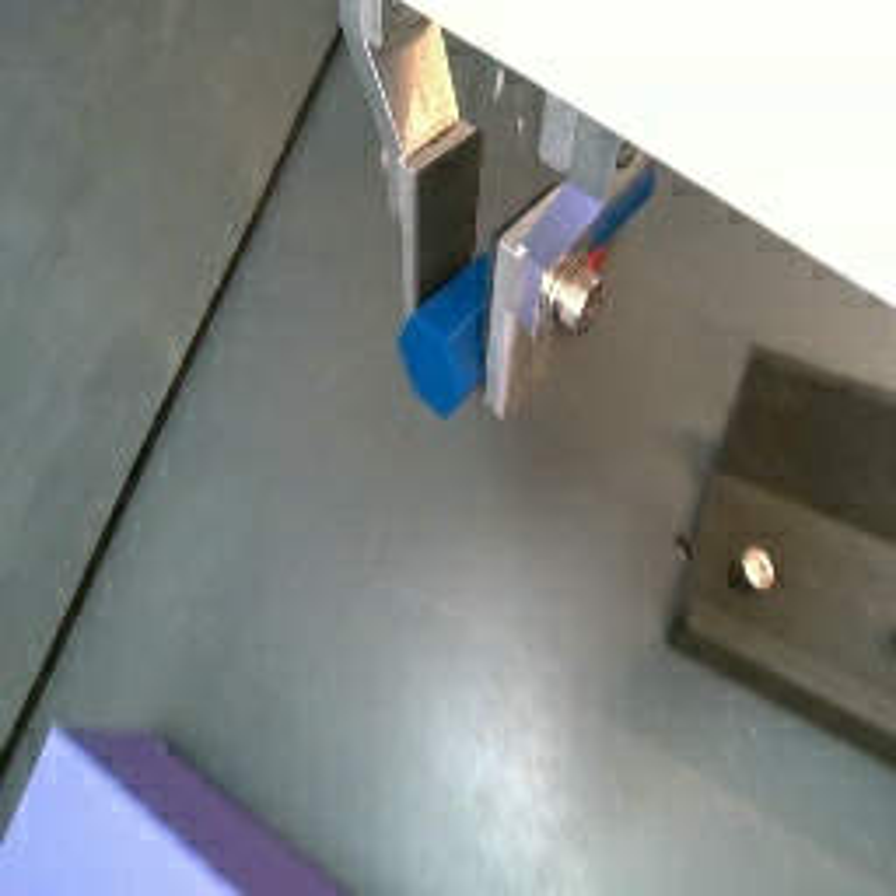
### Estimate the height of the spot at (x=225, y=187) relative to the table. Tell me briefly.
It's 0.9 inches up.

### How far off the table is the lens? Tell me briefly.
It's 9.4 inches up.

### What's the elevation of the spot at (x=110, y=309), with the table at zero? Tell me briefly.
It's 1.5 inches up.

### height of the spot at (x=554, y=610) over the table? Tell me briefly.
Its height is 0.0 inches.

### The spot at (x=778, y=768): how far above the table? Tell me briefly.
It's 0.0 inches up.

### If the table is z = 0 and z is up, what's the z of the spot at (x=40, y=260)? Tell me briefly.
Its height is 2.6 inches.

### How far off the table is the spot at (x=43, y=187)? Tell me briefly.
Its height is 3.0 inches.

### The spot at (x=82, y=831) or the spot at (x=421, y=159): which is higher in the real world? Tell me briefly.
It's the spot at (x=421, y=159).

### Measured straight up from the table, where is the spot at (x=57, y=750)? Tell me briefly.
Its height is 2.2 inches.

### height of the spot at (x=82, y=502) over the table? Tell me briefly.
It's 0.8 inches up.

